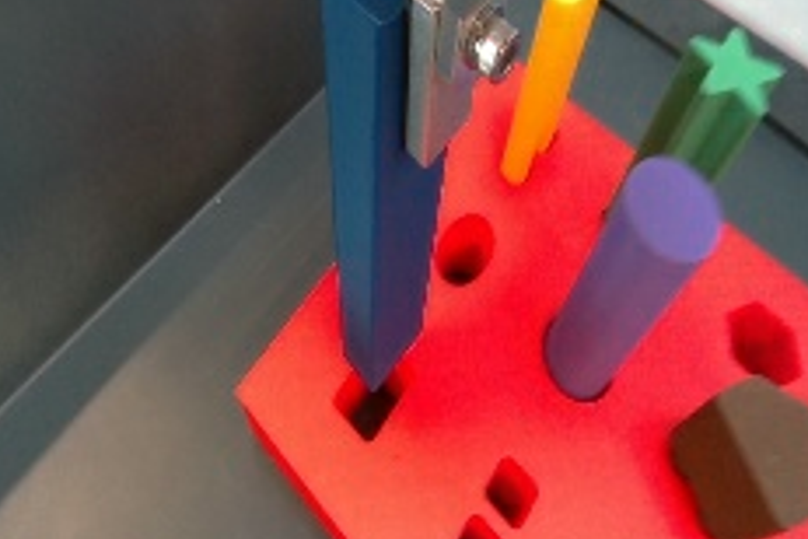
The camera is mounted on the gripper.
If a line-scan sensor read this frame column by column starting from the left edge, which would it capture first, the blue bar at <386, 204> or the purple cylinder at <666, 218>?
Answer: the blue bar
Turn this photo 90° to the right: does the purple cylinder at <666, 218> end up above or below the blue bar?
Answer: below
